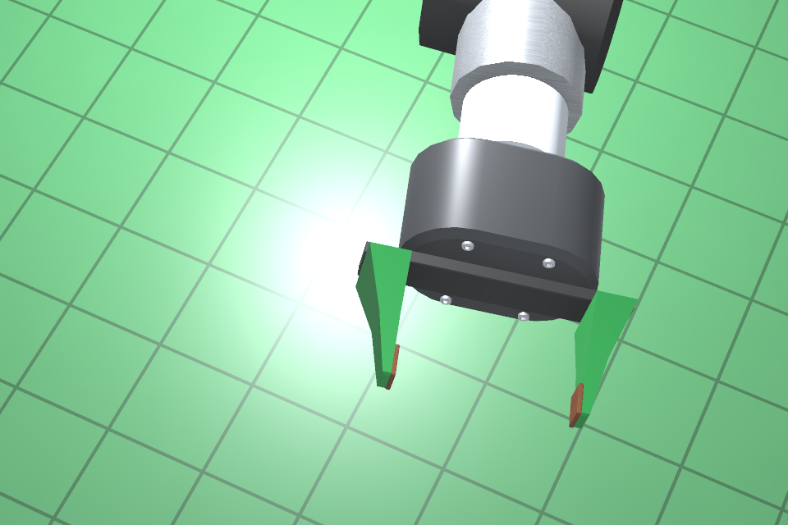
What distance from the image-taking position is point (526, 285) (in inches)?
29.19

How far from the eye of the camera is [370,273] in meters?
0.73

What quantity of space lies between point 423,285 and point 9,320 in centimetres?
24.1

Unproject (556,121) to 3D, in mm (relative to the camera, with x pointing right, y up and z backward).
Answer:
(70, 61, -781)

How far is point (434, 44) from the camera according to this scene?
33.13 inches

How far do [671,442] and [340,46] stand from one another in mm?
283

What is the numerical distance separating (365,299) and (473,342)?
15.4 cm

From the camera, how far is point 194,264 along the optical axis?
0.90m

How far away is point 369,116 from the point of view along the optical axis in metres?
0.95

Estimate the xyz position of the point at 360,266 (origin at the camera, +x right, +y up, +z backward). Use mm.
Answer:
(-14, -2, -744)

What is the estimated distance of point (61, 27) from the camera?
3.202ft

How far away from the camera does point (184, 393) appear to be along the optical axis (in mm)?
866

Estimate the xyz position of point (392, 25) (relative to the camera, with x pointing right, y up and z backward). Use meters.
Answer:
(-0.001, 0.129, -0.984)

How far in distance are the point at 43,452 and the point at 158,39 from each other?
247 mm

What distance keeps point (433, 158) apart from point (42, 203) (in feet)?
0.83

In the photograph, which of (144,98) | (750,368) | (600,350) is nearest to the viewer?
(600,350)

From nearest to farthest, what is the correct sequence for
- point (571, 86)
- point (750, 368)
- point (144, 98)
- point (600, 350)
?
point (600, 350), point (571, 86), point (750, 368), point (144, 98)

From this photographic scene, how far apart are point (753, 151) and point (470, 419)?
0.22 m

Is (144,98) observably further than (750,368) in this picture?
Yes

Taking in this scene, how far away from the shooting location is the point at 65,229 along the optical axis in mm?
911

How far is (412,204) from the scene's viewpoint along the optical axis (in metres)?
0.75
